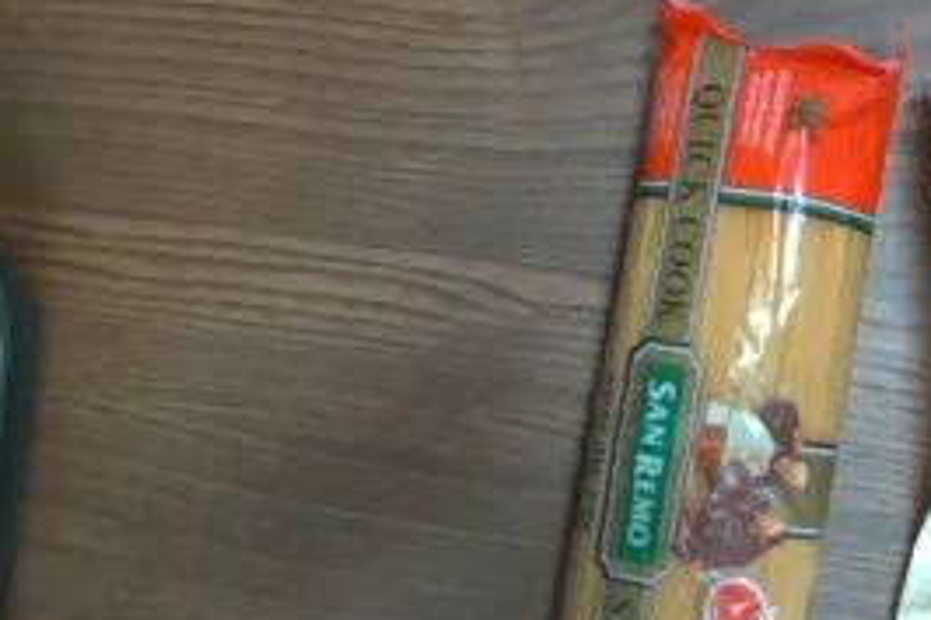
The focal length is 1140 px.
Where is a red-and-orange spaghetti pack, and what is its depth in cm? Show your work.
Pixel: (719, 401)
Endpoints: (589, 450), (826, 495)
Apparent size = sqrt((826 - 589)**2 + (495 - 450)**2) = 241 px
Physical size ~ 8.0 cm
Depth = focal length * physical size / apparent size = 1140 * 8.0 / 241 = 37.8 cm
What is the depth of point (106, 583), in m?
0.432
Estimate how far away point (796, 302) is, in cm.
37.0
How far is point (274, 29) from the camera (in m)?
0.420
